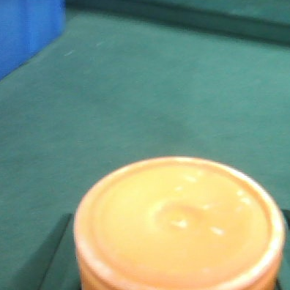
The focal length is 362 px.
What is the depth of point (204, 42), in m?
0.731
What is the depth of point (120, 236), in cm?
7.8
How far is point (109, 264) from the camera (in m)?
0.071
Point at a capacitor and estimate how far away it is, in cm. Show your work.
Location: (179, 230)
Edge pixels: (74, 240), (285, 240)
Size in the image = 285 − 74 = 211 px
Real size ≈ 4.5 cm
Depth = focal length × real size / size in the image = 362 × 4.5 / 211 = 7.7 cm
